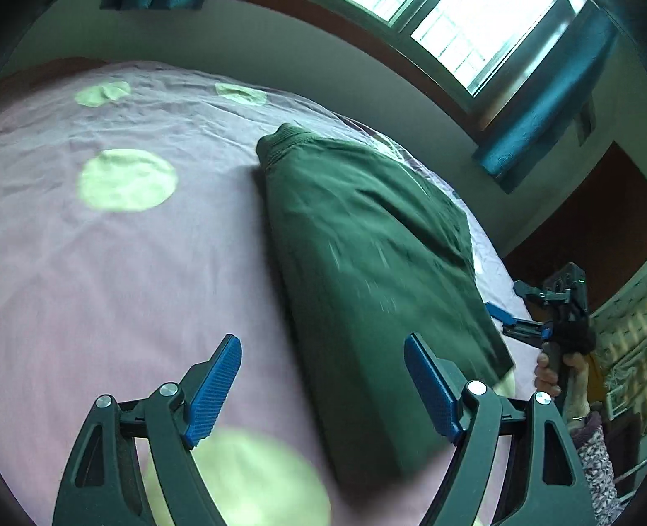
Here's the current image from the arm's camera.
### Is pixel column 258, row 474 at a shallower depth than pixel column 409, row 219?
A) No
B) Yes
B

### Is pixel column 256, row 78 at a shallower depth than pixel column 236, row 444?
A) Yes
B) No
B

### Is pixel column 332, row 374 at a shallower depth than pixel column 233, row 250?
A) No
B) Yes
B

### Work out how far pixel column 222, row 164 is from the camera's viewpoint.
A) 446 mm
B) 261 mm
B

